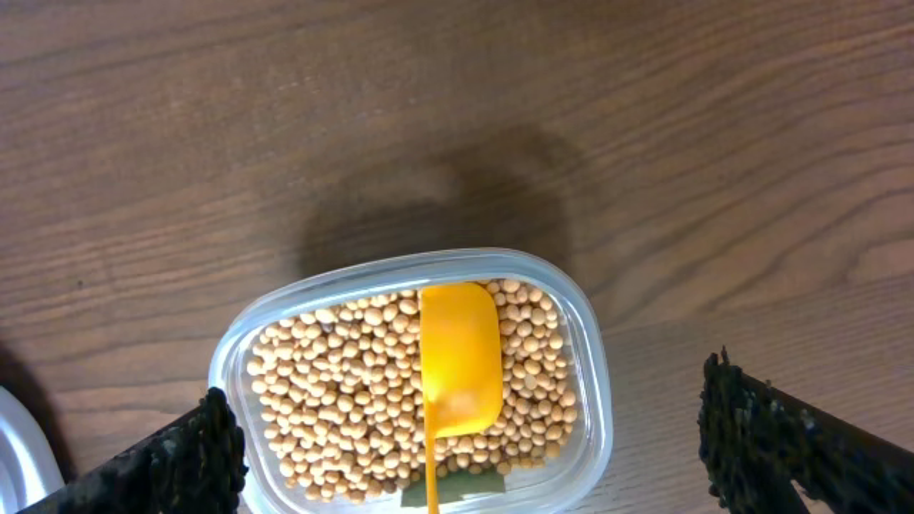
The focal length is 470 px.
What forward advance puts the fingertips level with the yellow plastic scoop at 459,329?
8.5 centimetres
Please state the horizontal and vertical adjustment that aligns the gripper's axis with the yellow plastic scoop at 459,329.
right 0.2 centimetres, down 3.3 centimetres
